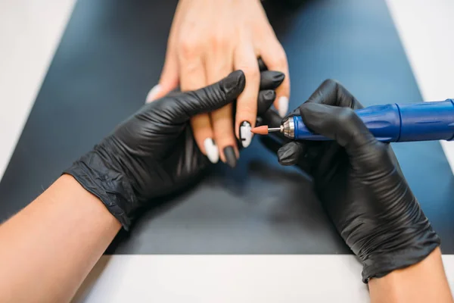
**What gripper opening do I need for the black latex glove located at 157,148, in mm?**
That'd be about 88 mm.

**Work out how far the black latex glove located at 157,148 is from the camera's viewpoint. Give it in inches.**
Depth: 20.7 in.

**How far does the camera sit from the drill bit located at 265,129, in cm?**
47.0 cm.

